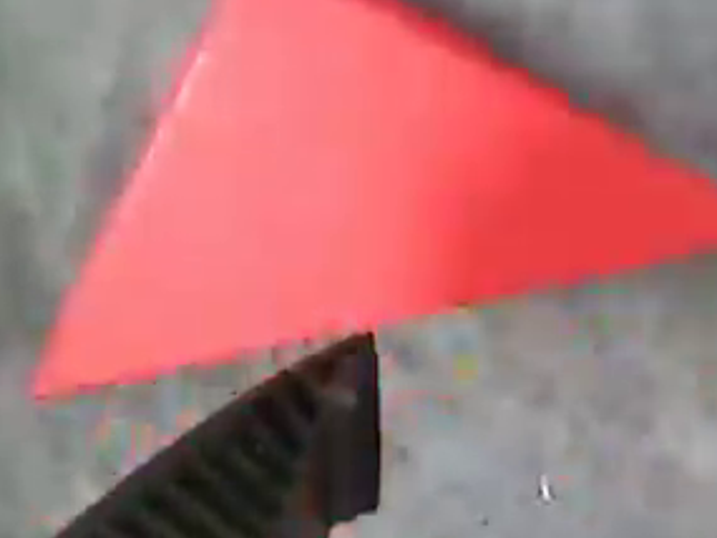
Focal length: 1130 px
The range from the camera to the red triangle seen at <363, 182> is 13.1 cm.
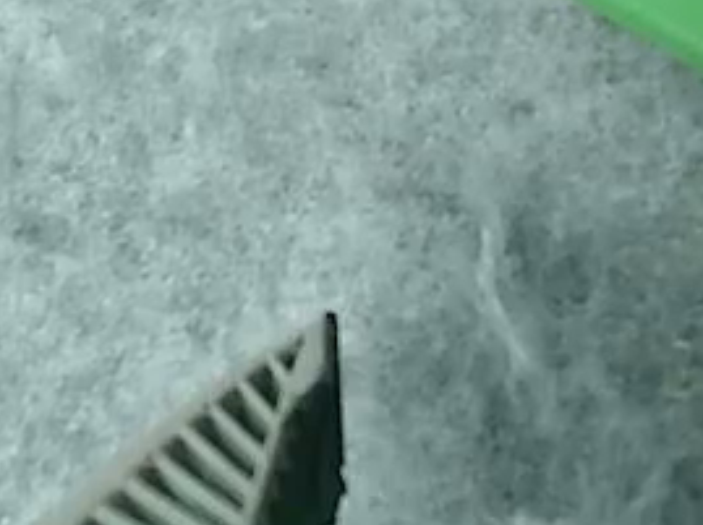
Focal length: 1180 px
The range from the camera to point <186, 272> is 16.6 cm.
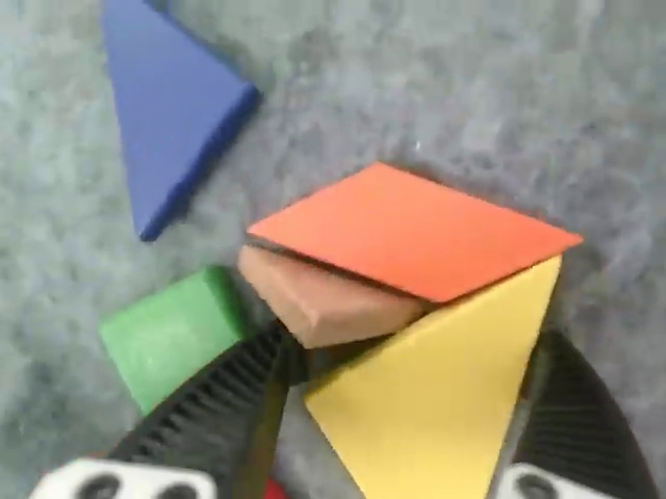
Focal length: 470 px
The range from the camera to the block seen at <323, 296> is 10.1 cm.
